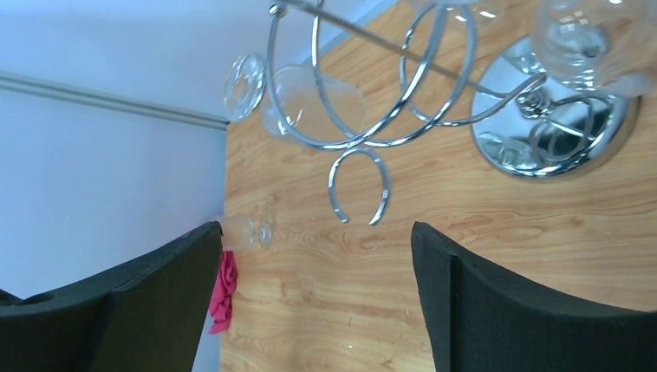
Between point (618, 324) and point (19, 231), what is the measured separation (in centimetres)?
101.7

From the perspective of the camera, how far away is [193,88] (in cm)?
86.8

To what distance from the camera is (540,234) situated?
1.142 ft

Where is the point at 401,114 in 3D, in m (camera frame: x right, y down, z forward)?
(0.099, -0.096, 0.501)

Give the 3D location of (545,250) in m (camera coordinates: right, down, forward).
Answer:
(0.202, 0.059, 0.343)

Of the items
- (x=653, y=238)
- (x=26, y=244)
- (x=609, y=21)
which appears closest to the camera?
(x=609, y=21)

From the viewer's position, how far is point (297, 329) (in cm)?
66.4

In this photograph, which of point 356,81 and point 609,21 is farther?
point 356,81

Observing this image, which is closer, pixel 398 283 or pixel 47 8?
pixel 398 283

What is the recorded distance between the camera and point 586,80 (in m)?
0.216

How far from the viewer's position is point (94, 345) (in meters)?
0.070

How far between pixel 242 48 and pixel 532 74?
1.748 ft

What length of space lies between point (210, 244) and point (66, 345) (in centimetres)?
7.1

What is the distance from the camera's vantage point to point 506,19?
15.51 inches

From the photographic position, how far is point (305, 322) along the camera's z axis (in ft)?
2.120

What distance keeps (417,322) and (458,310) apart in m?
0.392

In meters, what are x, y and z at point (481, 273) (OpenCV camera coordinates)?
(0.037, 0.021, 0.089)

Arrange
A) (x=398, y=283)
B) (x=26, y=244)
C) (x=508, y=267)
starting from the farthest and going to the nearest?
(x=26, y=244) > (x=398, y=283) > (x=508, y=267)

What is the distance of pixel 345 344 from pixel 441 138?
1.089 ft

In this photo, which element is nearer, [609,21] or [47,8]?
[609,21]

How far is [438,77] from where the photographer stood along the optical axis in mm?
464

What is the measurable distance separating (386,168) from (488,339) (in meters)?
0.431

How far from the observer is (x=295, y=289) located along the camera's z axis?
0.680m
